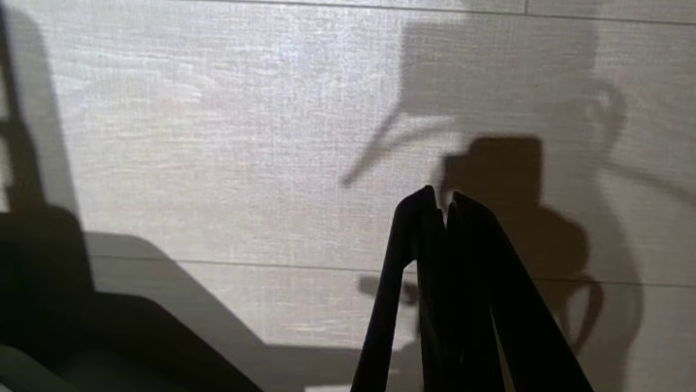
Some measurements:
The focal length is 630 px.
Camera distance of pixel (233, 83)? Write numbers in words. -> forty-six centimetres
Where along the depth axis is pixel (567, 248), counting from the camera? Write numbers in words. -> forty-seven centimetres
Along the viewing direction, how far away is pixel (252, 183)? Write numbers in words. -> forty-eight centimetres
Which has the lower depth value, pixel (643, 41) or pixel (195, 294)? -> pixel (643, 41)
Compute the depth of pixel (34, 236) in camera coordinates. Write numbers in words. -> fifty-one centimetres
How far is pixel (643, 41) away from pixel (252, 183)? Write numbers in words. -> thirty centimetres
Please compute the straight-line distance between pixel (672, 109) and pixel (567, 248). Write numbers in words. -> twelve centimetres
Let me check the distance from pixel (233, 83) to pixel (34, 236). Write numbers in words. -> twenty-one centimetres
